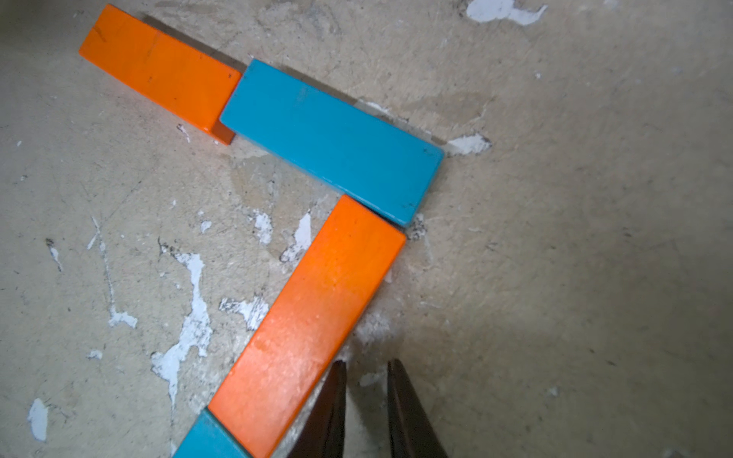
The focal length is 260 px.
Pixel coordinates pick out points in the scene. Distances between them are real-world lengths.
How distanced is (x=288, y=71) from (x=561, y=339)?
15.5 centimetres

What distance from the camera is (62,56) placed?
0.15 m

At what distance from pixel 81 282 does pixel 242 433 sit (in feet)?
0.36

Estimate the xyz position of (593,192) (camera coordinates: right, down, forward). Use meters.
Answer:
(0.086, -0.013, 0.097)

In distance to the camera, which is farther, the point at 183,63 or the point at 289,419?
the point at 183,63

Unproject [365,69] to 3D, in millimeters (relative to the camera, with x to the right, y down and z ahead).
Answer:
(1, -68, 118)

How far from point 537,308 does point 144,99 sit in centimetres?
20.5

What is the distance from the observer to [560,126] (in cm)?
10.1

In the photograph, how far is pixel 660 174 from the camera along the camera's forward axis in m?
0.09

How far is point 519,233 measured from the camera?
0.324 ft

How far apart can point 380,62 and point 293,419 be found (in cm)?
13.9

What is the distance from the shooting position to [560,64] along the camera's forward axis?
104mm

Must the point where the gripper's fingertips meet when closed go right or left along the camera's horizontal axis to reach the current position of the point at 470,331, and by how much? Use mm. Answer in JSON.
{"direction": "right", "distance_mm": 40}

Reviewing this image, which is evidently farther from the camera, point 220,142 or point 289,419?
point 220,142

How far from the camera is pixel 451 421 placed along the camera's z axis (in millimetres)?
94

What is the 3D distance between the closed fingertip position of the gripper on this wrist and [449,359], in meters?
0.03

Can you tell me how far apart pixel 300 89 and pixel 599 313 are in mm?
137

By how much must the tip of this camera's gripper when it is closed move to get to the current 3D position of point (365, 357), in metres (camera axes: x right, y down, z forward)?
(0.000, -0.003, 0.007)

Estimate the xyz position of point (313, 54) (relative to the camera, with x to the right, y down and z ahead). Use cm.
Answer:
(-2.4, -7.8, 12.3)

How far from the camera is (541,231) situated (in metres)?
0.10

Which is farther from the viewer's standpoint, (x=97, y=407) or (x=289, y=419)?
(x=97, y=407)

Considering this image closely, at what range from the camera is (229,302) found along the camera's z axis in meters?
0.11

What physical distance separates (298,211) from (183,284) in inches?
2.46

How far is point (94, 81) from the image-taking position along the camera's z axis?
0.14 meters

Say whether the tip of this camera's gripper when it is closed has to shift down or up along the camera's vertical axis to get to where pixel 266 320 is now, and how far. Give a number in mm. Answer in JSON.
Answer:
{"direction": "up", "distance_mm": 19}
